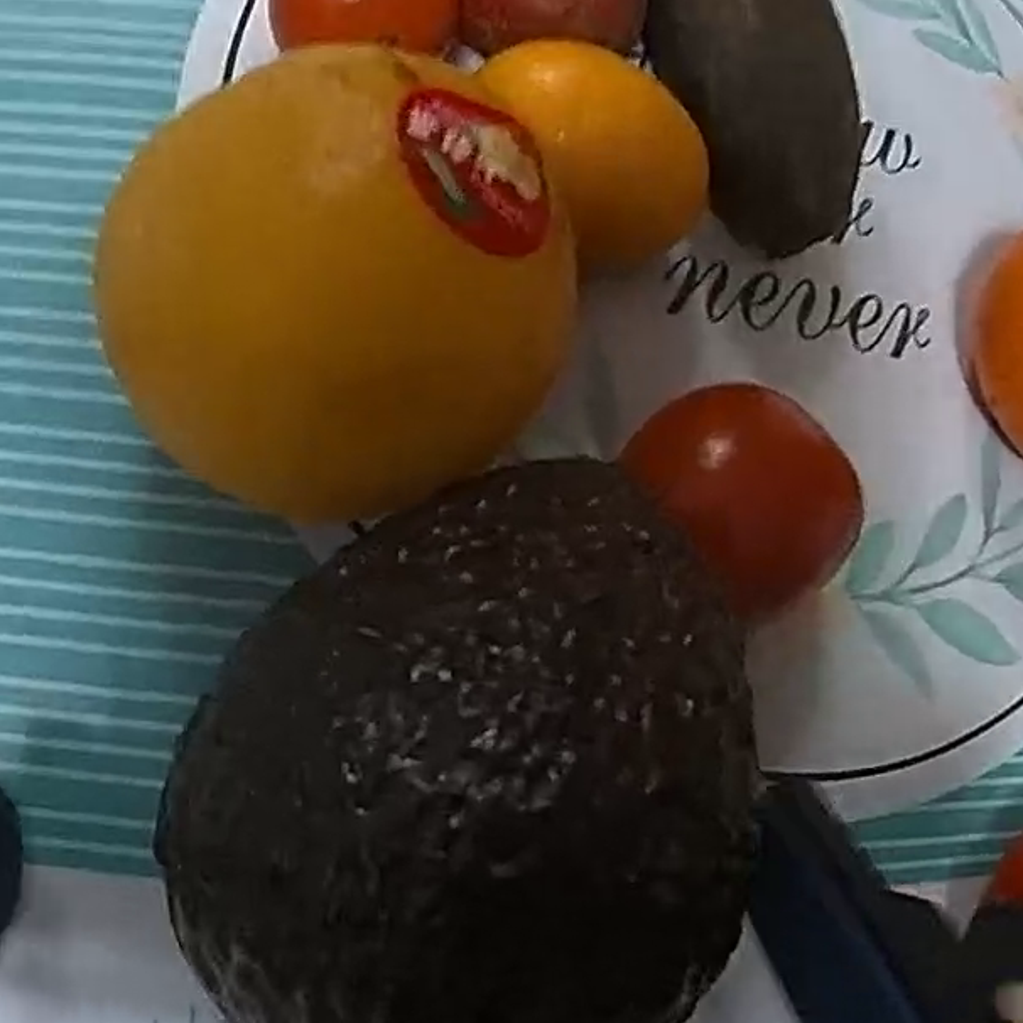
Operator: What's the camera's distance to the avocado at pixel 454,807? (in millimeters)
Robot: Around 79 mm.
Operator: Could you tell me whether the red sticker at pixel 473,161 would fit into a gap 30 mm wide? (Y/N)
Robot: Y.
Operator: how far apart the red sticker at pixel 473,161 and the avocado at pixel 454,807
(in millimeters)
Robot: Around 60 mm.
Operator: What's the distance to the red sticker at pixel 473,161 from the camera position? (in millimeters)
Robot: Around 96 mm.
